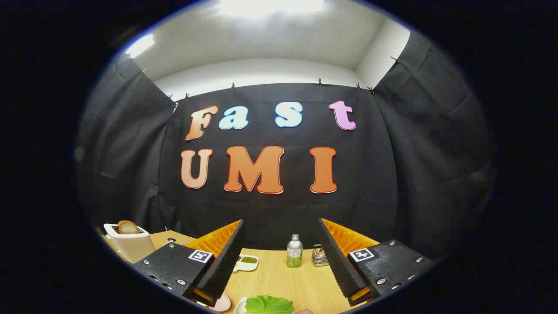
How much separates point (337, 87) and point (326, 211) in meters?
1.25

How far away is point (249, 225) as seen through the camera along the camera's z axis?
30.46 inches

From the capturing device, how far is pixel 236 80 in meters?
1.43

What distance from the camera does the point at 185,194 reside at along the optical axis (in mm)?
882

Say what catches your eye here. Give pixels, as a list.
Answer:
- white ceiling (270,39)
- wooden table (279,279)

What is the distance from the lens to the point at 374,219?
73.0cm

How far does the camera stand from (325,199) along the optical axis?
31.85 inches

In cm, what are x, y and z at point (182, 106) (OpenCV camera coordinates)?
(-110.2, -69.9, 115.8)

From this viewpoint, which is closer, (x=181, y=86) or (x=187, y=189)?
(x=187, y=189)

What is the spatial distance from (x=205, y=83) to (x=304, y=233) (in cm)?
215.7

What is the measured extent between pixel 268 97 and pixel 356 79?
1520 mm

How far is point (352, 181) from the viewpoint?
2.754 feet

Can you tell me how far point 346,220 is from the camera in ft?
2.50

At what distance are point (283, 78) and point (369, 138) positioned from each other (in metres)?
1.30

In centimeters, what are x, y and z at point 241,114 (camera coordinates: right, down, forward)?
(-33.4, -43.6, 104.1)

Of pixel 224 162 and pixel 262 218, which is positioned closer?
pixel 262 218

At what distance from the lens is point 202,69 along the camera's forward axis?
1528 millimetres

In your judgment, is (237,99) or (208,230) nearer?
(208,230)
